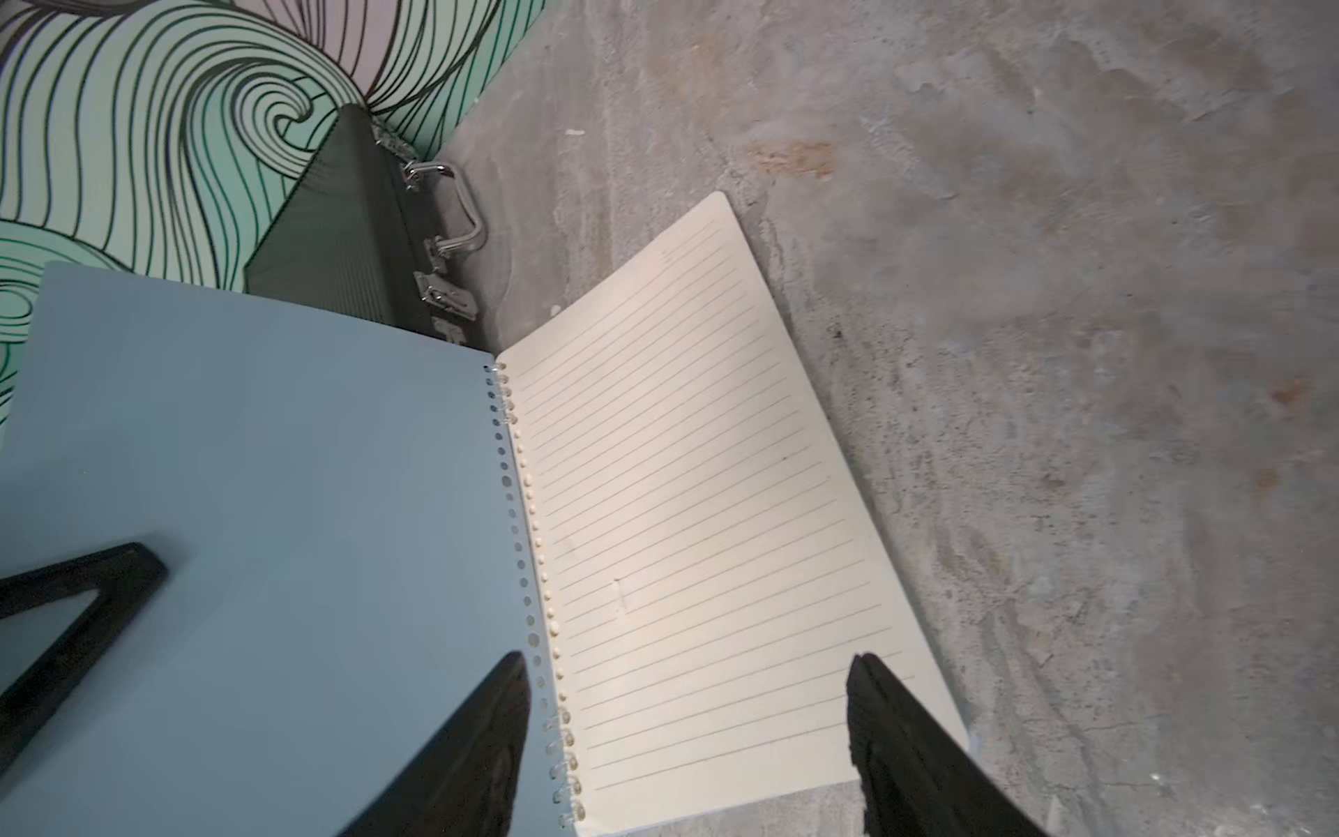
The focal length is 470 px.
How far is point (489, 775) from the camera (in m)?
0.079
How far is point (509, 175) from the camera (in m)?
0.383
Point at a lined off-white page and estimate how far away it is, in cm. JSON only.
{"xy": [718, 582], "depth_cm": 22.3}
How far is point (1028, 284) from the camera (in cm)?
18.8
